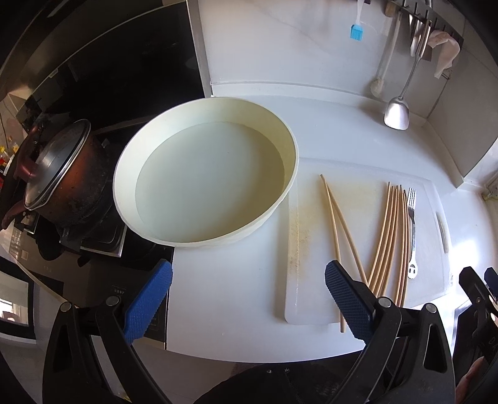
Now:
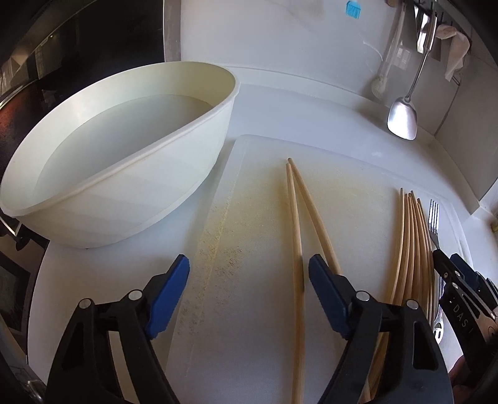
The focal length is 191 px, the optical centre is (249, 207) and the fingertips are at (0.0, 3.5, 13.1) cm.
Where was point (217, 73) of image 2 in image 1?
[264, 113]
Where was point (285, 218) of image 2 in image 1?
[326, 212]
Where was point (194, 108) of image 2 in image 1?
[249, 135]
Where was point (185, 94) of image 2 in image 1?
[236, 123]
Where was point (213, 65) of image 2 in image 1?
[259, 105]
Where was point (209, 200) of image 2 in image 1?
[286, 205]
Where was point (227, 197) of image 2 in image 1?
[296, 204]
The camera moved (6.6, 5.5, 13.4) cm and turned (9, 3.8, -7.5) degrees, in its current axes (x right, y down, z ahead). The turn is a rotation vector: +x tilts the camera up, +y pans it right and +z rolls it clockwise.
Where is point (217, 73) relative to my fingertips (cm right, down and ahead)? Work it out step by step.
Match in image 1: (264, 113)
Lens distortion: too large to triangulate
Depth ~ 18.3 cm
Right of the camera ~ -3.8 cm
Down from the camera ~ -15.9 cm
Offset = (right, down, depth) - fingertips = (-3.8, -15.9, 18.3) - (0.0, 3.5, 13.1) = (-3.8, -19.4, 5.2) cm
Between the fingers? no
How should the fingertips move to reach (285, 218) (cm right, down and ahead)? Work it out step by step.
Match in image 1: (326, 212)
Lens distortion: small
With the camera's turn undone = (326, 212) rotated by (-9, -3.8, 7.5) degrees = (310, 251)
Disparity in y = 251 - 218 = 33 px
Pixels from centre = 251 - 207 = 44 px
Depth = (focal length * move down - pixels from centre * move ahead) / disparity = (191 * 5.5 - 44 * 13.4) / 33 = (1050.5 - 589.6) / 33 = 460.9 / 33 = 14.0 cm
Right of the camera = (x - centre x) * depth / focal length = (285 - 249) * 14.0 / 191 = 2.6 cm
Down from the camera = (y - centre y) * depth / focal length = (218 - 207) * 14.0 / 191 = 0.8 cm
Offset = (right, down, depth) - fingertips = (2.6, 0.8, 14.0) - (0.0, 3.5, 13.1) = (2.6, -2.7, 0.9) cm
Between the fingers? no
